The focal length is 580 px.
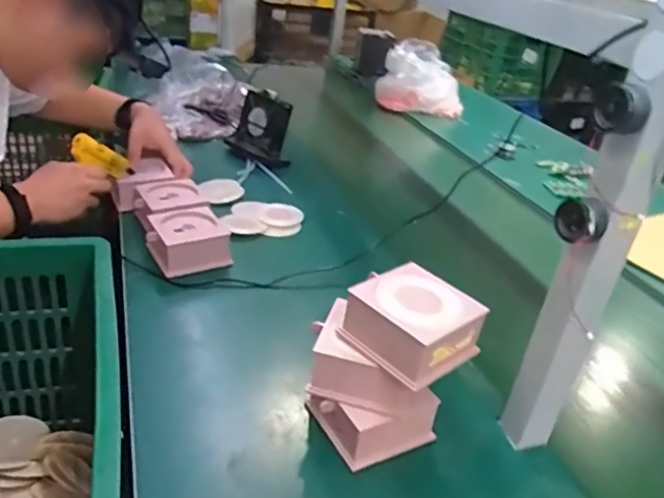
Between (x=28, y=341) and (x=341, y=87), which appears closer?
(x=28, y=341)

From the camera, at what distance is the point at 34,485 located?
711 millimetres

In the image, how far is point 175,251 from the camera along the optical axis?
33.32 inches

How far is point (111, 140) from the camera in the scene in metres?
1.353

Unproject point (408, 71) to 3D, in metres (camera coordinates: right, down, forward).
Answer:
(0.219, -0.510, 1.685)

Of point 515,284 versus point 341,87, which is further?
point 341,87

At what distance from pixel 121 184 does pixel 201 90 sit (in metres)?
0.554

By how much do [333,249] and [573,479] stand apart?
0.524m

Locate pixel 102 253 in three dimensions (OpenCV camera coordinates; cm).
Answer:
(-27.0, 0.5, 67.1)

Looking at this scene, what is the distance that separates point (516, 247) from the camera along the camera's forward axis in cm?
142.0

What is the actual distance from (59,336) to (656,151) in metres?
0.682

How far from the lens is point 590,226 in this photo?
50.9cm

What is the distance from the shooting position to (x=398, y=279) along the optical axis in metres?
0.606

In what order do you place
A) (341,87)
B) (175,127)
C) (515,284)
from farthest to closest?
(341,87), (175,127), (515,284)

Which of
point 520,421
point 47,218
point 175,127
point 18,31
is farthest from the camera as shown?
point 175,127

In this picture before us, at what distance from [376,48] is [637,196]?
5.566 feet

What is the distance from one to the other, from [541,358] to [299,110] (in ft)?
6.022

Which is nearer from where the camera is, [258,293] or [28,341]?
[28,341]

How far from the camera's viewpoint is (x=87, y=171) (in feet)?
2.971

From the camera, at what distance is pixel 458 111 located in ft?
5.791

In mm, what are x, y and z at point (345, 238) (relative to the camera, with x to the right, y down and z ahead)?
(25, -19, 1064)

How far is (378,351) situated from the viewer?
0.567 meters

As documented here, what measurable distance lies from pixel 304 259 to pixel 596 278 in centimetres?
51.9
